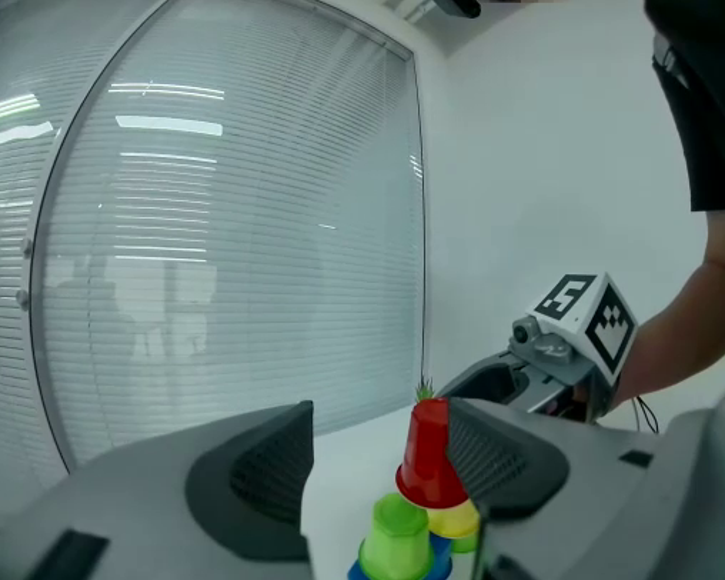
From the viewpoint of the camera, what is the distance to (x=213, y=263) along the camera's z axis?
42.6cm

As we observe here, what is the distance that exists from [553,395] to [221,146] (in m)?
0.709

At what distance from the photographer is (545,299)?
0.177m

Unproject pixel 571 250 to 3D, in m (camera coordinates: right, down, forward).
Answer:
(0.531, -0.104, 0.407)

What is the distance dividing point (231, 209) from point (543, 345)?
0.593m

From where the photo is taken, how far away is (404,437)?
1.452 feet

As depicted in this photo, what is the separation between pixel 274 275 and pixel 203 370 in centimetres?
27.4

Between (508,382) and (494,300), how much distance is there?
18.14 inches

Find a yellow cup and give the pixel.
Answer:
(455, 519)

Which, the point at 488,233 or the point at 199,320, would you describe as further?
the point at 488,233

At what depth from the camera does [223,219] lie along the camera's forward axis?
436mm

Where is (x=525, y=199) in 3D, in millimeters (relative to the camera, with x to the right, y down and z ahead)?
(463, -264, 494)

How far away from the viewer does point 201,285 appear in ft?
1.356

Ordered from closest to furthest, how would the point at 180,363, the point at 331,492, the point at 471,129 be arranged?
the point at 331,492, the point at 180,363, the point at 471,129

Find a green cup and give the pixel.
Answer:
(394, 542)

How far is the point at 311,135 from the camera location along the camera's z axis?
54.3 centimetres

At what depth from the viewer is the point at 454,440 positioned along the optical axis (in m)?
0.082

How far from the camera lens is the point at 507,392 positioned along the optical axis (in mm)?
182

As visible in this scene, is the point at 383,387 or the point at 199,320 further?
the point at 383,387
